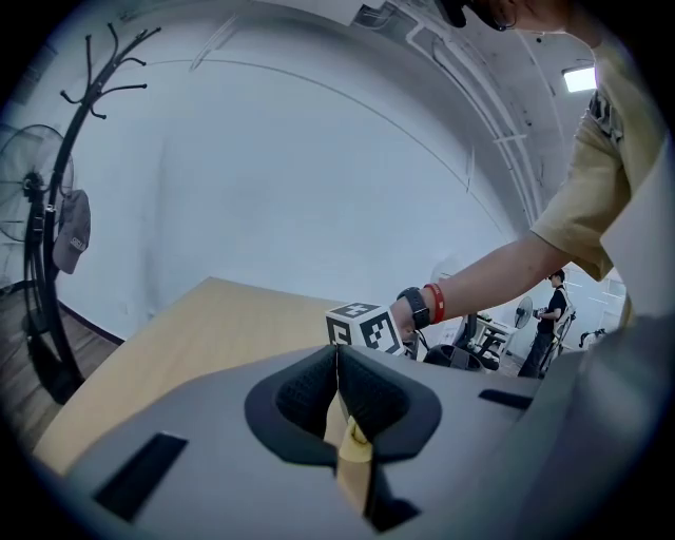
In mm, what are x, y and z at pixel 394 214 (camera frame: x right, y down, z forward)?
(455, -438, 1246)

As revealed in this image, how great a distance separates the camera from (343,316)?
0.208 meters

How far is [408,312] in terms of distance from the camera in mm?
235

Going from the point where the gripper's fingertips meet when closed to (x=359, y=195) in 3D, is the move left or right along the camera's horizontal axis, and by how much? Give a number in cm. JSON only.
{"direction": "right", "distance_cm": 13.1}

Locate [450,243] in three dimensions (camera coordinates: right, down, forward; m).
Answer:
(1.269, -0.279, 1.602)

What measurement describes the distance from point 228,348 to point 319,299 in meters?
0.688

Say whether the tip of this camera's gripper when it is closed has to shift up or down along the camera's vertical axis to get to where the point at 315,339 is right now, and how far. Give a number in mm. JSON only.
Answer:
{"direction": "down", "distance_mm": 203}

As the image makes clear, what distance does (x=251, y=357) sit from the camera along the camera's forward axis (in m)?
0.348

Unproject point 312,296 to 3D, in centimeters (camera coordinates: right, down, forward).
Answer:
(-17.6, 19.0, 100.5)

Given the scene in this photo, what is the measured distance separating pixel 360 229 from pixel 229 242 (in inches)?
34.17

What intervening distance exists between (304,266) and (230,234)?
493 millimetres

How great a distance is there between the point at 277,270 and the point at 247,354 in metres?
0.654

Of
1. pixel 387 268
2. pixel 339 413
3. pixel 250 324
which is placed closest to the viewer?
pixel 339 413

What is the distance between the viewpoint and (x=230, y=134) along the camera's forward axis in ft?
2.339

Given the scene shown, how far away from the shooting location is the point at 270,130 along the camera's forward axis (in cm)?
80.5

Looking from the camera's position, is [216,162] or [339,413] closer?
[339,413]

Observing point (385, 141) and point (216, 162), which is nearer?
point (216, 162)

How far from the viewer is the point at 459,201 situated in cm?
159.1

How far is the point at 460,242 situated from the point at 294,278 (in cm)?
194.2

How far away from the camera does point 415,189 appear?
1.300m

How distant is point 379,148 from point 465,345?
2.771 meters

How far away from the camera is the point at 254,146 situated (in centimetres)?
79.0

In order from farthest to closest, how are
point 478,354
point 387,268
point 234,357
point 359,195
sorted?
point 478,354 > point 387,268 > point 359,195 > point 234,357

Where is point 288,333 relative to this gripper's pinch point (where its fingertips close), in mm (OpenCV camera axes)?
(-187, 178, 405)

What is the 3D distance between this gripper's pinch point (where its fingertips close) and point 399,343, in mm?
129

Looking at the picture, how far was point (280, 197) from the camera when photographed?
90.6 cm

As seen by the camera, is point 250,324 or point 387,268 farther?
point 387,268
